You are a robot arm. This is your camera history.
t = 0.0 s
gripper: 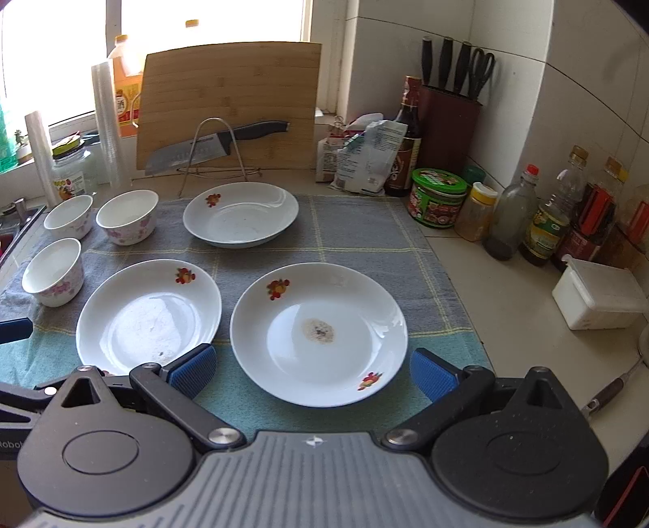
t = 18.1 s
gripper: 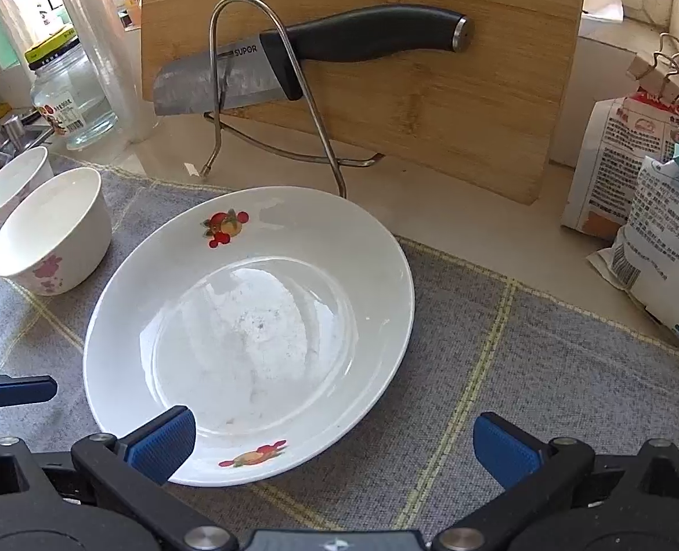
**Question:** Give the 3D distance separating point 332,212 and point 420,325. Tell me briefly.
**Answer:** Around 3.2 in, point to point.

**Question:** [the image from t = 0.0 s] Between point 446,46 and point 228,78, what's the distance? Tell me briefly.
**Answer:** 16.9 in

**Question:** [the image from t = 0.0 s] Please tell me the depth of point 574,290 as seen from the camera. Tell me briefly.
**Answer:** About 13.4 in from the camera.

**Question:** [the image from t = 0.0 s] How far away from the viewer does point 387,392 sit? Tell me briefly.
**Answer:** Close to 11.2 in.

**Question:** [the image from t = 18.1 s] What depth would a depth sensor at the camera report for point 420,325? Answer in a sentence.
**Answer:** The depth is 8.8 in.

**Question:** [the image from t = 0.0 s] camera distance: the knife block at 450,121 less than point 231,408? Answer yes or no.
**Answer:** No

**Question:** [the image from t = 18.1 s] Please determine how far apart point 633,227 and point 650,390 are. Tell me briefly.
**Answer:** Close to 3.3 in.

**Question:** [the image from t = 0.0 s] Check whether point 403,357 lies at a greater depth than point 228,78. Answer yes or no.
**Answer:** No

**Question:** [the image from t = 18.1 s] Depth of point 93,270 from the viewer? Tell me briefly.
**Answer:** 11.3 in, roughly.

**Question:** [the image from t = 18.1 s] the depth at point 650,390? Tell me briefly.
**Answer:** Estimated at 6.9 in.

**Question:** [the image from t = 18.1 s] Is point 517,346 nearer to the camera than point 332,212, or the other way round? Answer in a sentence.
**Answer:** It's point 517,346.

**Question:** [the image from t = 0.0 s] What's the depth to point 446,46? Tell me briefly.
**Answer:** Roughly 16.5 in.

